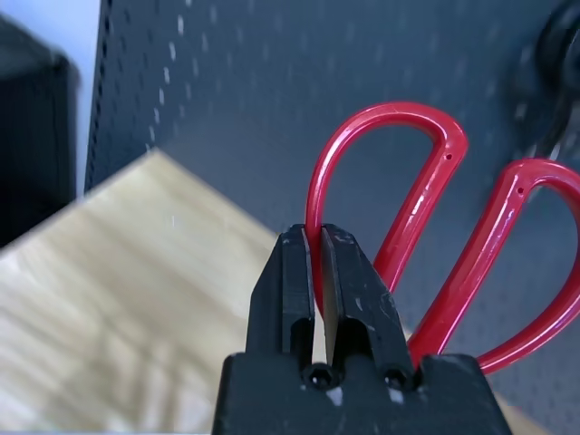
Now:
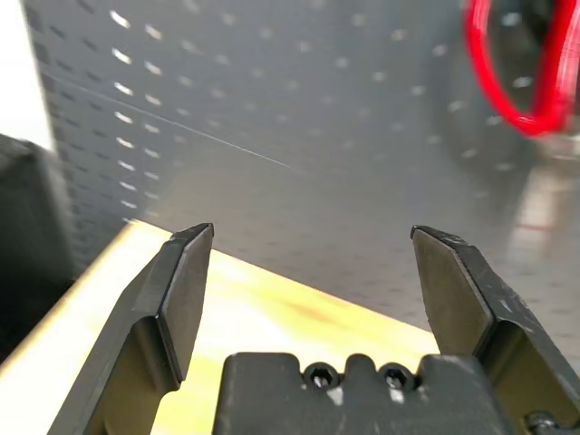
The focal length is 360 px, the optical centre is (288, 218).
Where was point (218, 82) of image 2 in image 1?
[268, 39]
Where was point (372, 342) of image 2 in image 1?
hidden
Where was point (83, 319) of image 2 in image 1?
[94, 220]
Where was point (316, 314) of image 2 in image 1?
hidden
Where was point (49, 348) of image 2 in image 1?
[61, 236]
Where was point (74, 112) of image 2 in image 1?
[128, 33]
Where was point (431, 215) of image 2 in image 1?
hidden
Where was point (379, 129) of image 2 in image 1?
hidden
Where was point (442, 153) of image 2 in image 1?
hidden
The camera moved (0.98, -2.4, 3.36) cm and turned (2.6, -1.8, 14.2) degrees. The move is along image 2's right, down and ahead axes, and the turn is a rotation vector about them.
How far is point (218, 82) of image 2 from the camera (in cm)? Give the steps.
Same point in image 1: (268, 39)
Lens distortion: small
Corrected for the turn = (268, 39) rotated by (-2.6, 1.8, -14.2) degrees = (239, 68)
Parallax in x = 239 - 218 = 21 px
Pixels from centre = 239 - 288 = -49 px
Depth = (focal length · move right - pixels from centre · move ahead) / parallax = (360 · 0.98 - (-49) · 3.36) / 21 = (352.8 - (-164.64)) / 21 = 517.44 / 21 = 24.6 cm
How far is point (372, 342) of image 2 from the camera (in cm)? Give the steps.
Same point in image 1: hidden, so can't triangulate
Depth ≈ 33.1 cm
